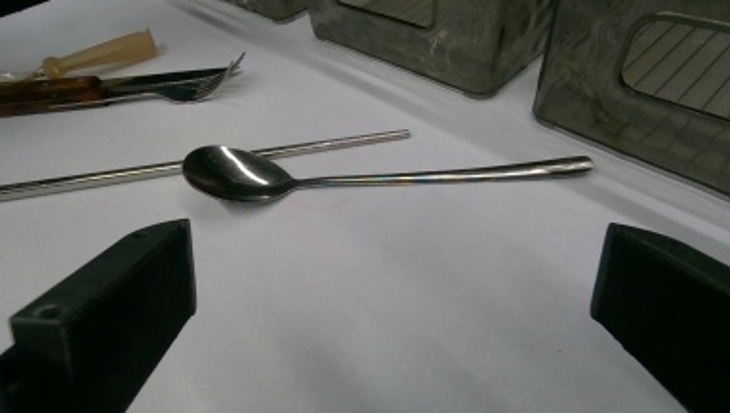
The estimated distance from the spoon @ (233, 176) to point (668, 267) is 16.5cm.
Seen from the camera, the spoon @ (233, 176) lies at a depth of 18.9cm.
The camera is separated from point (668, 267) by 6.8cm.
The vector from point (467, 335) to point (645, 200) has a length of 9.3cm.
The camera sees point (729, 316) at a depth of 6.0cm.
